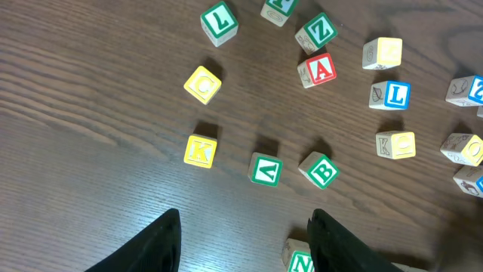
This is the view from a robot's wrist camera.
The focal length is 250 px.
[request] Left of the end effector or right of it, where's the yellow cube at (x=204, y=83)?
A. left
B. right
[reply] A.
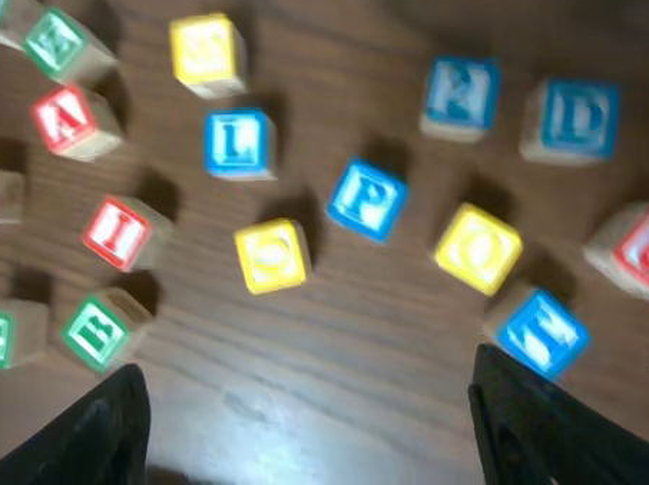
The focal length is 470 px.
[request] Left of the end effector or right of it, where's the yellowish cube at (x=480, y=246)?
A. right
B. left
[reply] A.
